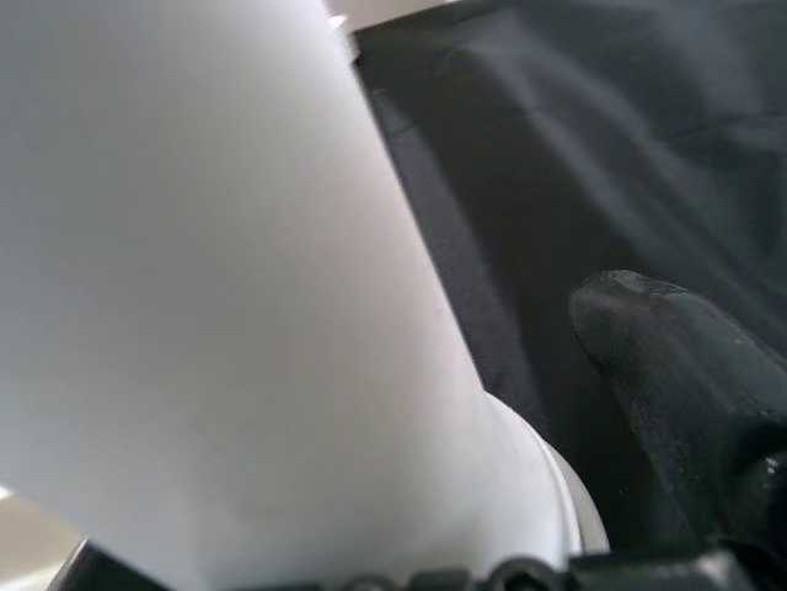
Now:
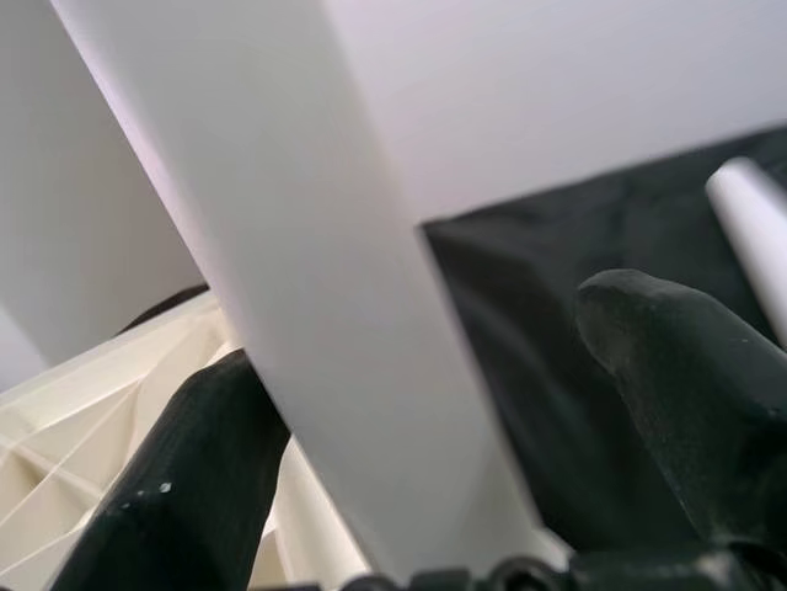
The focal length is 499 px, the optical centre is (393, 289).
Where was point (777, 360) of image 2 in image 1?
on the gripper
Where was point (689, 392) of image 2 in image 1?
on the gripper
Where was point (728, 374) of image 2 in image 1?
on the gripper
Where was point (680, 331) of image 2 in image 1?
on the gripper
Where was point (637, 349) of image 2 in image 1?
on the gripper
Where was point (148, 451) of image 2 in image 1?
on the gripper
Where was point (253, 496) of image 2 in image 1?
on the gripper
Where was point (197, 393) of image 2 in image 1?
on the gripper
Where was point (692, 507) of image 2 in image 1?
on the gripper
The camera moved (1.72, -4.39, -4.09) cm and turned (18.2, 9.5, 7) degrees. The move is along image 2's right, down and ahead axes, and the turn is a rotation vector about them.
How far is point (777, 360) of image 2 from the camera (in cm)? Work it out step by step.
Match in image 1: it moves with the camera, so can't triangulate
Depth by eye: about 6.1 cm
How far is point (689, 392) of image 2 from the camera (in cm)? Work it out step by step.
Match in image 1: it moves with the camera, so can't triangulate
Depth by eye: about 6.7 cm
